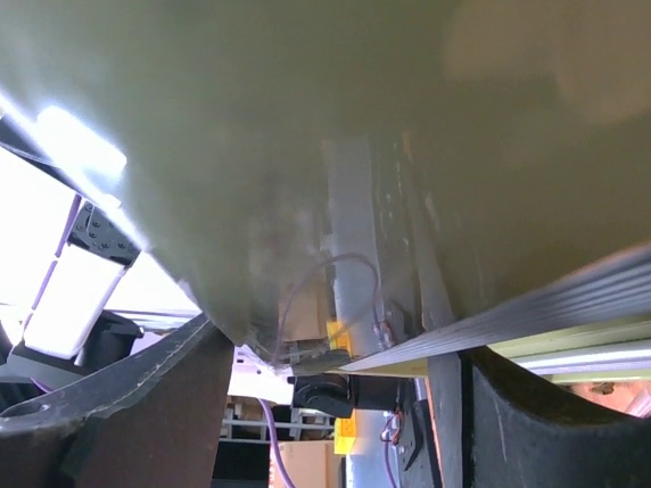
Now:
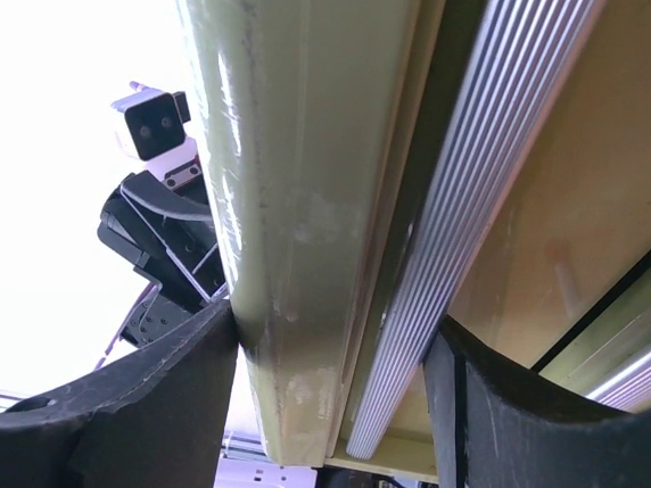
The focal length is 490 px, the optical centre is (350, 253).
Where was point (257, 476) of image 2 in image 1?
[239, 358]
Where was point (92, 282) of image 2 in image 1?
[29, 179]
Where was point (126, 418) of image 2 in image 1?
on the gripper
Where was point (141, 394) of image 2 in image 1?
on the gripper
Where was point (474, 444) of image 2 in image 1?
on the gripper
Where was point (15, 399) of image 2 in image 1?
out of view
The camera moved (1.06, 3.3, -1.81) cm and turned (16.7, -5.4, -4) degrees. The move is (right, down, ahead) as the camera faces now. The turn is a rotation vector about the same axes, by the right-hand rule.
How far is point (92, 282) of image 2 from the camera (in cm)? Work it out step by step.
In image 1: (29, 179)
Lens distortion: small
With the camera's turn undone = (29, 179) rotated by (-16.7, 5.4, 4) degrees = (94, 303)
Parallax in y = 303 - 282 = 21 px
Pixels from centre = 303 - 253 = 50 px
Depth = (focal length * move down - pixels from centre * move ahead) / parallax = (490 * 3.3 - 50 * (-1.81)) / 21 = (1617 - (-90.5)) / 21 = 1707.5 / 21 = 81.3 cm
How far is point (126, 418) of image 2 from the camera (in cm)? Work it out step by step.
In image 1: it moves with the camera, so can't triangulate
Depth: about 7.4 cm
